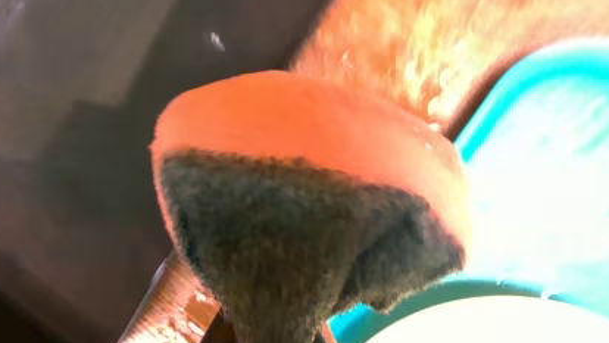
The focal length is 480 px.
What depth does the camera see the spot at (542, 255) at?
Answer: approx. 0.246 meters
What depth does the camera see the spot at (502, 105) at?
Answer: approx. 0.246 meters
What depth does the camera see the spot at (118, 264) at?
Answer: approx. 0.257 meters
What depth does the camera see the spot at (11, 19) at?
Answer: approx. 0.259 meters
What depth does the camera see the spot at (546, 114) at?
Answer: approx. 0.244 meters
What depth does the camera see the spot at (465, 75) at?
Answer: approx. 0.249 meters
